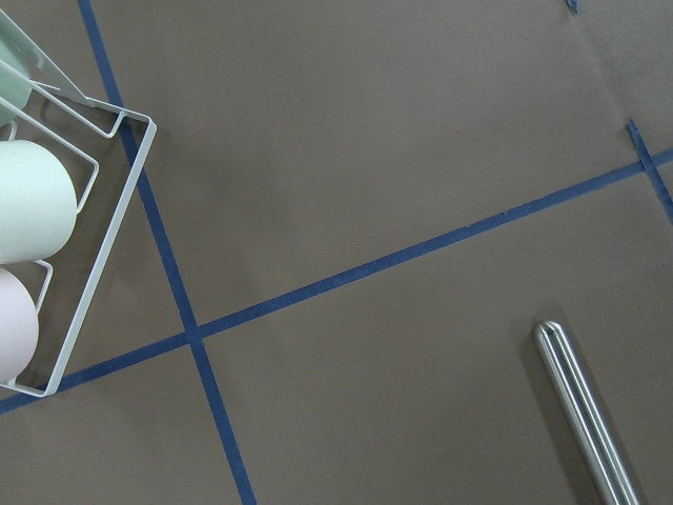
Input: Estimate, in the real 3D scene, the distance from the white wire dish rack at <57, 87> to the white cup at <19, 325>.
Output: 21.4 cm
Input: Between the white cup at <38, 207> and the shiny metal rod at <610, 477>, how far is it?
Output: 42.6 cm
